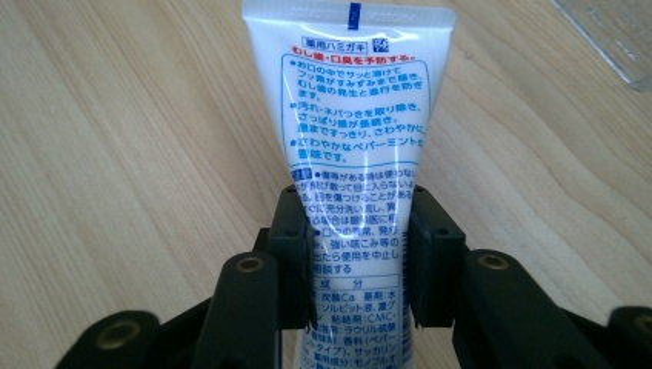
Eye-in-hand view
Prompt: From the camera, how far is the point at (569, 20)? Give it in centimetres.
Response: Roughly 15 centimetres from the viewpoint.

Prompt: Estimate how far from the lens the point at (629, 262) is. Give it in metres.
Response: Roughly 0.13 metres.

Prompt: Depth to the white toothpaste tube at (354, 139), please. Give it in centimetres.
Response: 8 centimetres.

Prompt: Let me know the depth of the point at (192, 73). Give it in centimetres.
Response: It's about 15 centimetres away.

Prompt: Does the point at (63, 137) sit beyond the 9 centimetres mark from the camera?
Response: yes

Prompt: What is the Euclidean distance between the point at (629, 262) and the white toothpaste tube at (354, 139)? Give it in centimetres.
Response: About 13 centimetres, straight-line.

